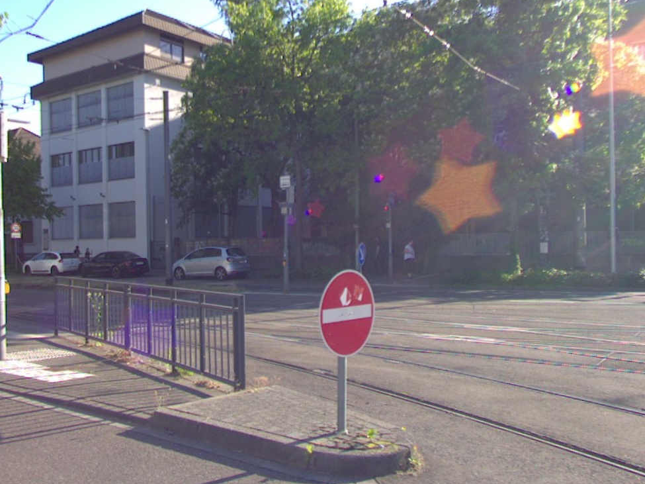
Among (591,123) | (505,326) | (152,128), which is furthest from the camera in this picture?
(152,128)

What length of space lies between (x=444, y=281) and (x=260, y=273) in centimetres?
1124

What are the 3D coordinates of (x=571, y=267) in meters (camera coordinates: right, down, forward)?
(10.01, 1.02, 28.91)

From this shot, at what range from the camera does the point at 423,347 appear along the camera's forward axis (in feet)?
32.1

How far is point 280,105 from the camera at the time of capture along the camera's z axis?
26.0 meters

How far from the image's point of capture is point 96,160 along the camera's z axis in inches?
1673

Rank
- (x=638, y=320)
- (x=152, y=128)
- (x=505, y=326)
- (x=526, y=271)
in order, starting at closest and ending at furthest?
(x=505, y=326) < (x=638, y=320) < (x=526, y=271) < (x=152, y=128)

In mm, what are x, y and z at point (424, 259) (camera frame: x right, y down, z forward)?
(4436, 756, 30590)

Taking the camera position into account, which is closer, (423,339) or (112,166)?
(423,339)

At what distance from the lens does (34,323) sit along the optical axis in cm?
1296

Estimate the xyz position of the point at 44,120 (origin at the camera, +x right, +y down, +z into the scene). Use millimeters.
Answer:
(-20057, -8588, 45314)

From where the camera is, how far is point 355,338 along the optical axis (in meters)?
10.8

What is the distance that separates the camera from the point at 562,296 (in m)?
19.3

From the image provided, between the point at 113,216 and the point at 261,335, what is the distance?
33.4 meters

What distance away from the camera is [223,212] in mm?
46494

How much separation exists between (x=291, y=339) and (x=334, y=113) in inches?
681

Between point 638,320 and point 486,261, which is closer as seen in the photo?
point 638,320

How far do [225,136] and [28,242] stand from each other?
3181 cm

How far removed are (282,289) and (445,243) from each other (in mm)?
9682

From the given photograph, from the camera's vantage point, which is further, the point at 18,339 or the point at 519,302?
the point at 519,302

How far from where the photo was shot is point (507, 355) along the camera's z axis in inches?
363

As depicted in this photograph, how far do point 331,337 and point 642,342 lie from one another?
14.6 ft

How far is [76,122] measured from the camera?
43663mm
